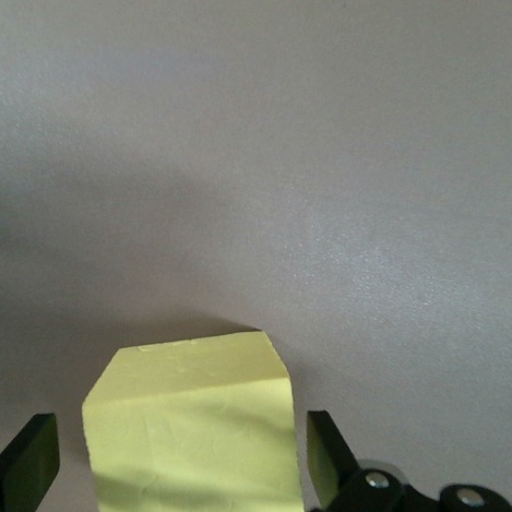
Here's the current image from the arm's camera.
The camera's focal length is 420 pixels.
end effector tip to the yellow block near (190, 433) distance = 1.6 in.
